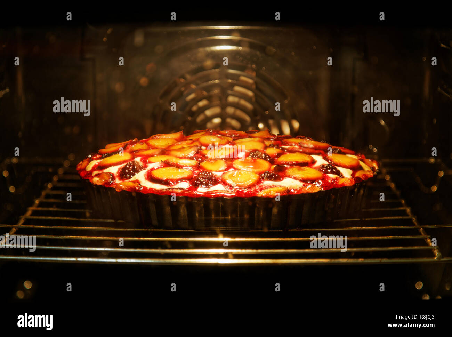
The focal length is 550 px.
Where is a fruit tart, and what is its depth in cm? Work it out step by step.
Pixel: (226, 181)
Edges: (83, 181), (375, 172)
Size in pixels = sqrt((375 - 83)^2 + (181 - 172)^2) = 292 px
Actual size ≈ 27.0 cm
Depth = focal length * actual size / size in pixels = 550 * 27.0 / 292 = 50.9 cm
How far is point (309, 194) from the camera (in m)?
0.488
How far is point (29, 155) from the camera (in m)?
0.587
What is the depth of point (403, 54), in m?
0.576
